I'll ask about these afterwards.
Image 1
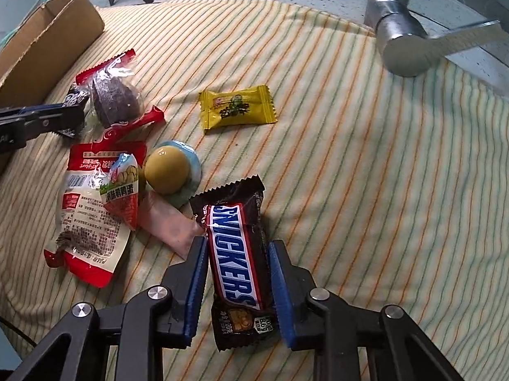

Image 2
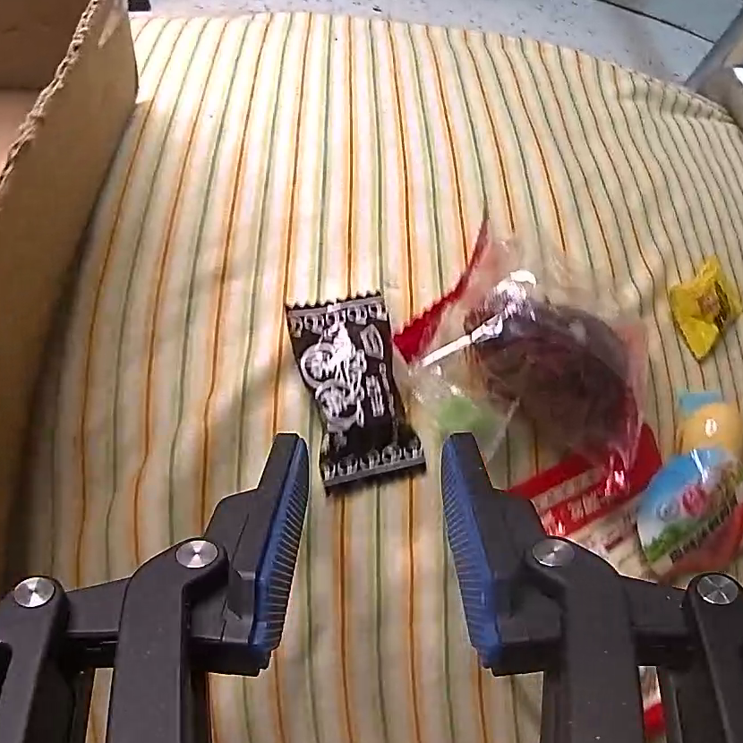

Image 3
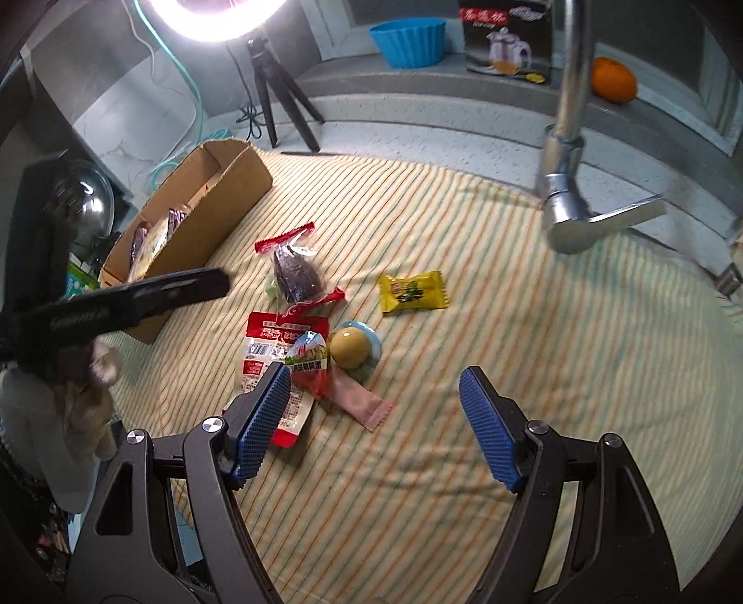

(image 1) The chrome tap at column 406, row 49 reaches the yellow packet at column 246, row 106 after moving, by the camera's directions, 4.3 inches to the left, 1.7 inches down and 1.2 inches forward.
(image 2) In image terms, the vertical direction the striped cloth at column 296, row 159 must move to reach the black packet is down.
